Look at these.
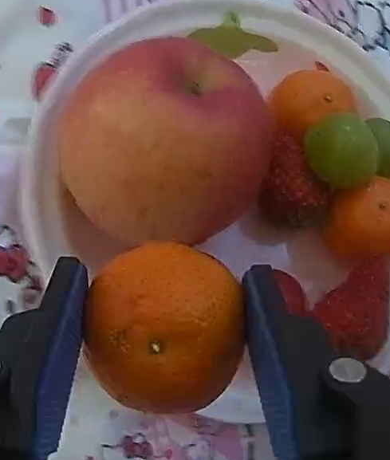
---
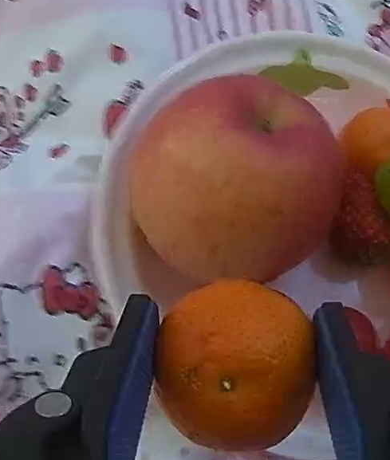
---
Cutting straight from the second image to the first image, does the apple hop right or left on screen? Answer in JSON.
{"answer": "left"}
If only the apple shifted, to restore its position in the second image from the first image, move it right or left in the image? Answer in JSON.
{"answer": "right"}
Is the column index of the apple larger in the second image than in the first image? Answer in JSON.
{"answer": "yes"}
